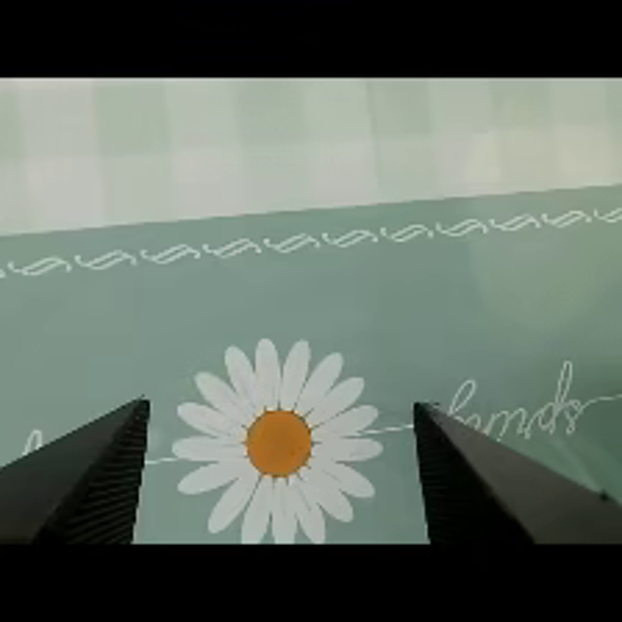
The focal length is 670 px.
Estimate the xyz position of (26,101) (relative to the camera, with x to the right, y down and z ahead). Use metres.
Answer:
(-0.140, -0.117, 0.355)

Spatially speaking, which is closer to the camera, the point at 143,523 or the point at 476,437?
the point at 476,437

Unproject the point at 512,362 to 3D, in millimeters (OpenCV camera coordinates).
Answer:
(135, 25, 403)

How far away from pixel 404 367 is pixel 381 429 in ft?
0.125

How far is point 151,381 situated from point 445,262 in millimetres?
185

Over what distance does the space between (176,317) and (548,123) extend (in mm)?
255

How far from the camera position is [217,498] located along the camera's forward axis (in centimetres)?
36.9

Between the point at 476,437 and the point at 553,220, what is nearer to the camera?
the point at 476,437

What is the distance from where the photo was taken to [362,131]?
0.389 meters

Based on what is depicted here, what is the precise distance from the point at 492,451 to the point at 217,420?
28.6cm

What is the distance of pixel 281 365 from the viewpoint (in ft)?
1.243

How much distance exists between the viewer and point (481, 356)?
1.313 ft

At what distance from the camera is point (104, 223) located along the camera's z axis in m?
0.363

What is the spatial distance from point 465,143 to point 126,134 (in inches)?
7.79

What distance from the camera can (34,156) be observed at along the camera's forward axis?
0.356 metres

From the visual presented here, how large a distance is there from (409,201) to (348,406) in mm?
126

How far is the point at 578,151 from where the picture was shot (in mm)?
413

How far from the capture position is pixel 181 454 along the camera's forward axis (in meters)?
0.366

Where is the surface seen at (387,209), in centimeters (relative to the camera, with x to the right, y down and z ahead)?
(5.7, -6.6, 39.2)

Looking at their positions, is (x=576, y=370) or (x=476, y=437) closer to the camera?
(x=476, y=437)

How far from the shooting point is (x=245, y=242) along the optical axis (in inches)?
14.84
